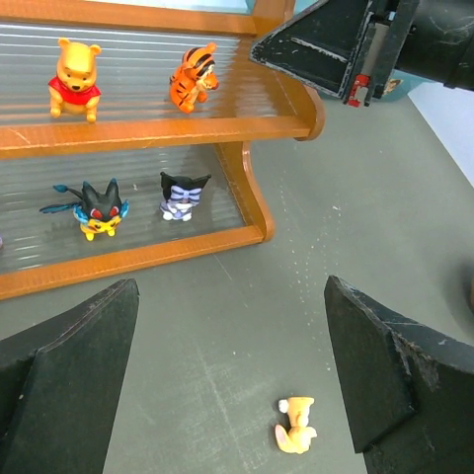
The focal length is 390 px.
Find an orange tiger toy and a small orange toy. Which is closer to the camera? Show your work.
Orange tiger toy: at (195, 78), depth ≈ 27.3 cm
Small orange toy: at (74, 91), depth ≈ 24.0 cm
Depths: 24.0 < 27.3
Answer: small orange toy
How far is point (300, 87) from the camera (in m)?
0.341
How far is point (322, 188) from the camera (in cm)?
54.3
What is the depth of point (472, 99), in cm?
68.8
